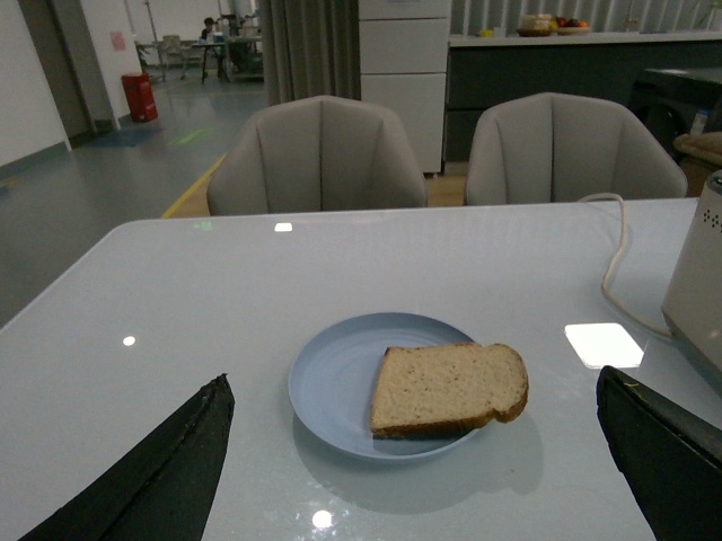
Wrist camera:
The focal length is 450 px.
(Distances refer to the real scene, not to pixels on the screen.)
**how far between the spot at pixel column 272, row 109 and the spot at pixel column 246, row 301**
608 millimetres.

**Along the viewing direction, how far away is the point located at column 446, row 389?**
402 millimetres.

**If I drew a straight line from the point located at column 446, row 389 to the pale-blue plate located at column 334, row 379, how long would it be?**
118 millimetres.

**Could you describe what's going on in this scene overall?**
A glossy white table holds a plate with a slice of bread on it, with two dark gripper fingers reaching in from the sides. Two padded chairs stand on the far side of the table. Behind them are a kitchen-like counter and an open room where a person sits in the distance.

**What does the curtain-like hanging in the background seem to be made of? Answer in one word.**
Fabric

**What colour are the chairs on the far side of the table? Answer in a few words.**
Light greyish beige

